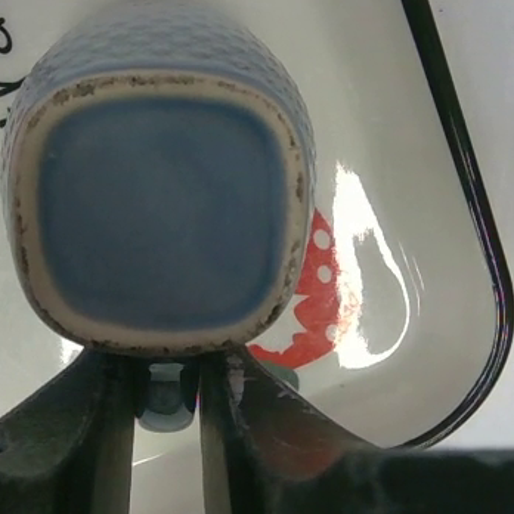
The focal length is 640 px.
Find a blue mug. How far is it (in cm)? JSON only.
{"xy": [158, 157], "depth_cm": 8.7}
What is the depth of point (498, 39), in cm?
17.1
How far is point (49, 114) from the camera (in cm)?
8.6
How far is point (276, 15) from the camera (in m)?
0.166
